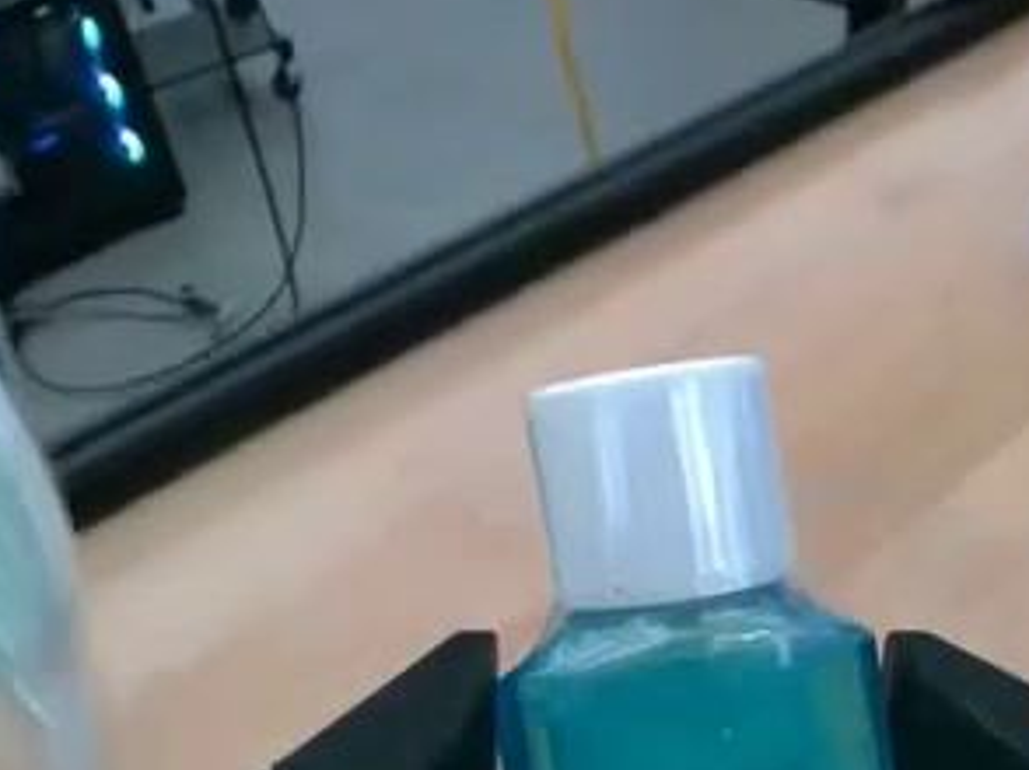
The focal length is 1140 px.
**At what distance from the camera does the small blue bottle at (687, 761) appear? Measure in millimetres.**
92 mm

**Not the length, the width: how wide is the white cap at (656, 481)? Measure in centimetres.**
2.2 cm

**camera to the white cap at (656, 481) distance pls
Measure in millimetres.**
99 mm

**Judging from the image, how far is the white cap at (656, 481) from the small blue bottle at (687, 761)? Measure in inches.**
0.9 in

